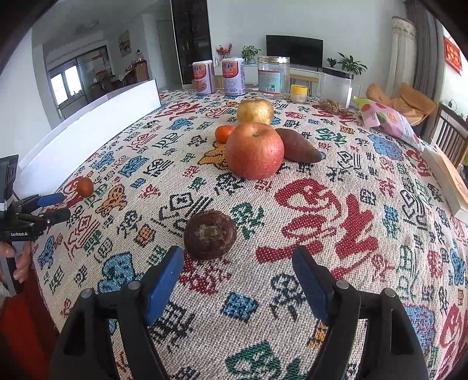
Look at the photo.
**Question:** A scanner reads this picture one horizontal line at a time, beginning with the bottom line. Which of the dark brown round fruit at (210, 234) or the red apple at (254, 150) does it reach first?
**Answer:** the dark brown round fruit

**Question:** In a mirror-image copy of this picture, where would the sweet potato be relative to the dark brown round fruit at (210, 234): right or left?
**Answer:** left

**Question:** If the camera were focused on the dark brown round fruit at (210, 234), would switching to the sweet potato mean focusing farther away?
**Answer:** yes

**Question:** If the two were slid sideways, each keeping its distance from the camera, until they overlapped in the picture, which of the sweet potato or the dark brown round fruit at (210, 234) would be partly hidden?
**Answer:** the sweet potato

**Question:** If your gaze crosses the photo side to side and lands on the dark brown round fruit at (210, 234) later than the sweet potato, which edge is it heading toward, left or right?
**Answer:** left

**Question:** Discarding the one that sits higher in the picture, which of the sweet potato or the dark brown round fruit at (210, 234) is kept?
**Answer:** the dark brown round fruit

